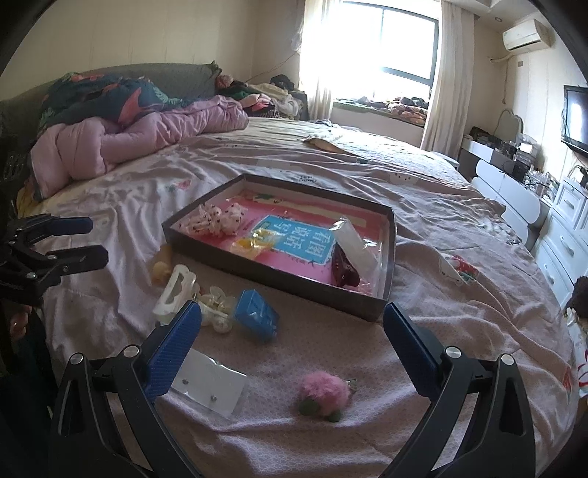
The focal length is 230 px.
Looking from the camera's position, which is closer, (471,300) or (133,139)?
(471,300)

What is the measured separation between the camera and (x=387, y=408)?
132 mm

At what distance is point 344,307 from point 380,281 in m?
0.070

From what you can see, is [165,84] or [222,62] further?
[222,62]

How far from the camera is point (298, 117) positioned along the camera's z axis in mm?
2349

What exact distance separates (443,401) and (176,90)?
2214 mm

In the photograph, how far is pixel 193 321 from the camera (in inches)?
3.89

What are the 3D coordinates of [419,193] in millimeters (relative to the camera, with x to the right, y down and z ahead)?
(350, -133, 539)

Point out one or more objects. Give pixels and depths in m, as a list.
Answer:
- blue clip (255,314): 0.181 m
- rumpled pink quilt (139,139): 0.667 m
- pink pompom (323,393): 0.131 m
- earring card (209,385): 0.146 m
- dark shallow box (276,283): 0.238 m

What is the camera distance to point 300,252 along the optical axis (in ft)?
1.012

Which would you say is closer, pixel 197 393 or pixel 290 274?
pixel 197 393

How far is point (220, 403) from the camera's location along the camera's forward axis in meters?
0.135

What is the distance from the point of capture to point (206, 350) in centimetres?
17.7

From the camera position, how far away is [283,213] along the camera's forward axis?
392 mm

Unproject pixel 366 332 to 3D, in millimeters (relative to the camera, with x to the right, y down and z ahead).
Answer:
(76, 91, 205)

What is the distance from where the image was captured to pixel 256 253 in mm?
278

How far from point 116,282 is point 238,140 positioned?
0.717 metres

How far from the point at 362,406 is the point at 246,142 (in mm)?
836
